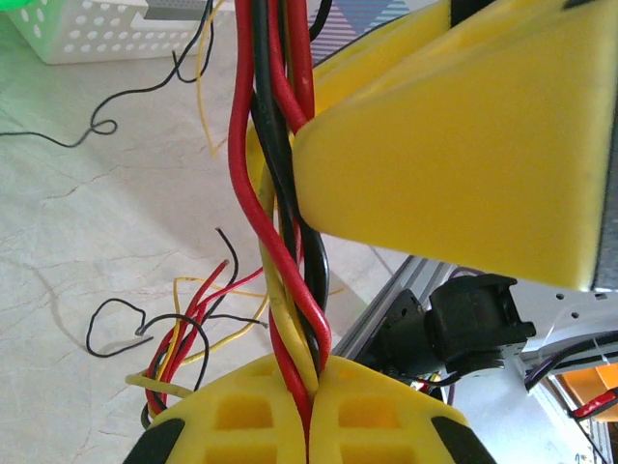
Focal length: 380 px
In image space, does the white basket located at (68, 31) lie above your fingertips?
yes

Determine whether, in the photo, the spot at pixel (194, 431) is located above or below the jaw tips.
below

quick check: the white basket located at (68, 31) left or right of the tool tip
left

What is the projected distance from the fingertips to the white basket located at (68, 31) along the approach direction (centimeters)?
25.7 cm

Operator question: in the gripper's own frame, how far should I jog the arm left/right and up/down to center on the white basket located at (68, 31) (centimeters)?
18.0 cm left / 8.5 cm up

